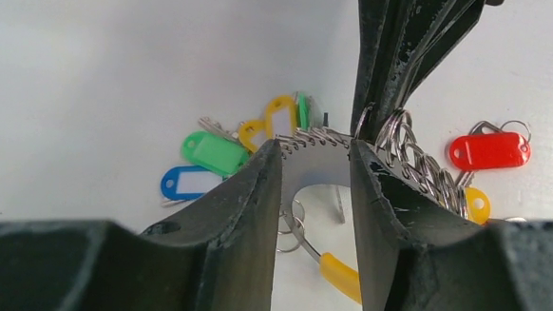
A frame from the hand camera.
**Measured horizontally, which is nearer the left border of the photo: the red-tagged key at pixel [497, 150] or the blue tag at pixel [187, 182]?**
The blue tag

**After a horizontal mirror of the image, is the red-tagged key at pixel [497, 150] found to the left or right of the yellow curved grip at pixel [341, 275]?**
Left

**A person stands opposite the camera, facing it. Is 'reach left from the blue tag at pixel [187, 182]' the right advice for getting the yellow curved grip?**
Yes

